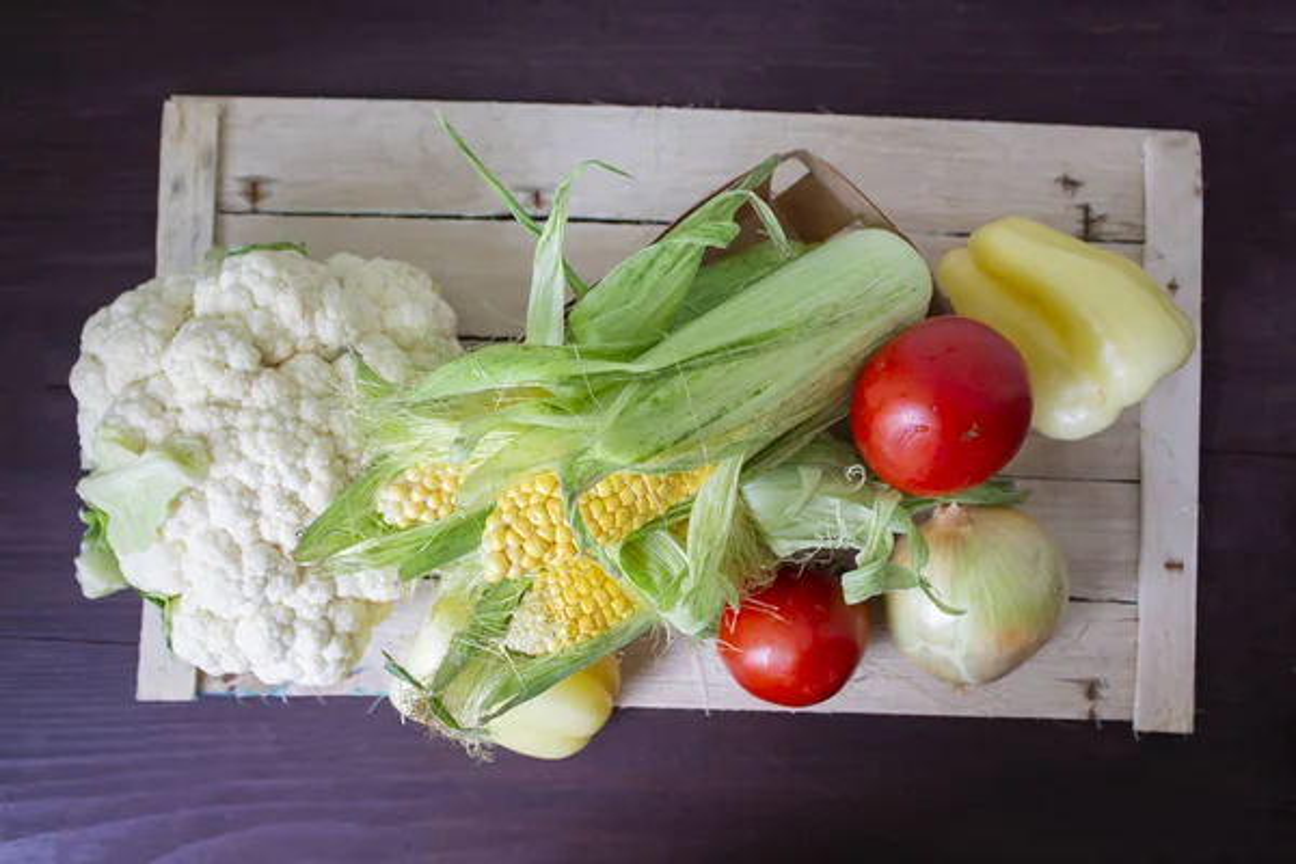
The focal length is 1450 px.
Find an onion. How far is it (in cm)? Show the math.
Pixel: (986, 595)
Endpoints: (927, 670), (1031, 519)
Span in pixels = √((1031 − 927)² + (670 − 519)²) = 183 px
Actual span ≈ 8.2 cm
Depth = focal length × actual span / span in pixels = 1450 × 8.2 / 183 = 65.0 cm
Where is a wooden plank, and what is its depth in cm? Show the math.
Pixel: (672, 163)
Endpoints: (225, 150), (1139, 176)
Span in pixels = √((1139 − 225)² + (176 − 150)²) = 914 px
Actual span ≈ 44.8 cm
Depth = focal length × actual span / span in pixels = 1450 × 44.8 / 914 = 71.1 cm
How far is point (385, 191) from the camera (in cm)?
70.9
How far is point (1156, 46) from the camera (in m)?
0.764
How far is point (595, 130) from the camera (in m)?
0.712
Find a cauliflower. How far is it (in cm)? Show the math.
Pixel: (240, 448)
Endpoints: (201, 668), (279, 253)
Span in pixels = √((279 − 201)² + (668 − 253)²) = 422 px
Actual span ≈ 18.2 cm
Depth = focal length × actual span / span in pixels = 1450 × 18.2 / 422 = 62.5 cm
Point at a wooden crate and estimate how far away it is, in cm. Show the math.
Pixel: (614, 219)
Endpoints: (165, 132), (1193, 478)
Span in pixels = √((1193 − 165)² + (478 − 132)²) = 1085 px
Actual span ≈ 53.2 cm
Depth = focal length × actual span / span in pixels = 1450 × 53.2 / 1085 = 71.1 cm
